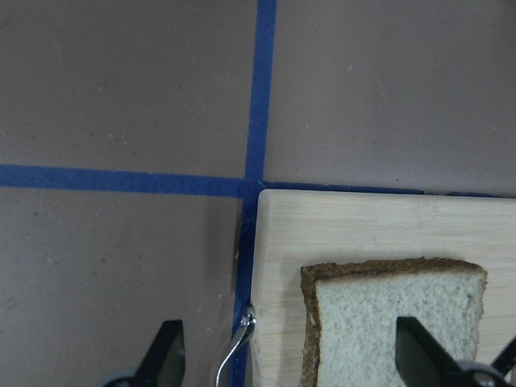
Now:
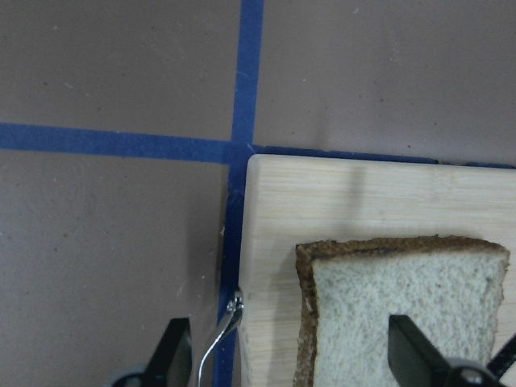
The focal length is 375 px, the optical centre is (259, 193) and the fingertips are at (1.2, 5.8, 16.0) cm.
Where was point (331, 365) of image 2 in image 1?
[332, 372]
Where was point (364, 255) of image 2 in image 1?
[359, 276]
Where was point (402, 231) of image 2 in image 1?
[393, 254]
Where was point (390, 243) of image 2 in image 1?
[382, 265]
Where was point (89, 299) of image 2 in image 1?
[122, 316]
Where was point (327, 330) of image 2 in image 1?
[329, 342]
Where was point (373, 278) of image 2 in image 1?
[368, 296]
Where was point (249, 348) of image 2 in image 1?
[260, 358]
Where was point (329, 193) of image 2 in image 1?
[329, 222]
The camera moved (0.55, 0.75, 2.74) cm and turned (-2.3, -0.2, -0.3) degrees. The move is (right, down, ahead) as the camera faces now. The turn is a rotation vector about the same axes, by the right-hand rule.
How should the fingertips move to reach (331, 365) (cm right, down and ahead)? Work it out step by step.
In image 1: (332, 372)
Lens distortion: small, but there's too little parallax to triangulate reliably
Depth by eye ~ 16.4 cm
Right of the camera = (x - centre x) * depth / focal length = (331 - 259) * 16.4 / 375 = 3.1 cm
Down from the camera = (y - centre y) * depth / focal length = (365 - 193) * 16.4 / 375 = 7.5 cm
Offset = (right, down, depth) - fingertips = (3.1, 7.5, 16.4) - (1.2, 5.8, 16.0) = (1.9, 1.7, 0.4) cm
Would the fingertips close on that exact spot? no
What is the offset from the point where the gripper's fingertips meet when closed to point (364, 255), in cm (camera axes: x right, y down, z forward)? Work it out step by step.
In image 1: (359, 276)
Lens distortion: small
Corrected for the turn = (359, 276) rotated by (2.3, 0.2, 0.3) degrees = (359, 261)
Disparity in y = 261 - 255 = 6 px, too small to triangulate
Depth by eye ~ 16.0 cm
Right of the camera = (x - centre x) * depth / focal length = (364 - 259) * 16.0 / 375 = 4.5 cm
Down from the camera = (y - centre y) * depth / focal length = (255 - 193) * 16.0 / 375 = 2.6 cm
Offset = (right, down, depth) - fingertips = (4.5, 2.6, 16.0) - (1.2, 5.8, 16.0) = (3.3, -3.2, 0.0) cm
Would the fingertips close on that exact spot? no
